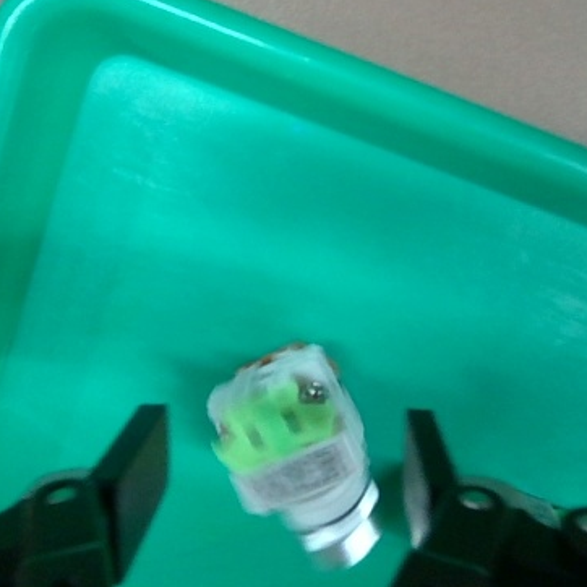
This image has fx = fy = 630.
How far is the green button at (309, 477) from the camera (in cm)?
18.3
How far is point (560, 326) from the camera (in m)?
0.201
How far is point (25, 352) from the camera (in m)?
0.200
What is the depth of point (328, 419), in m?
0.178
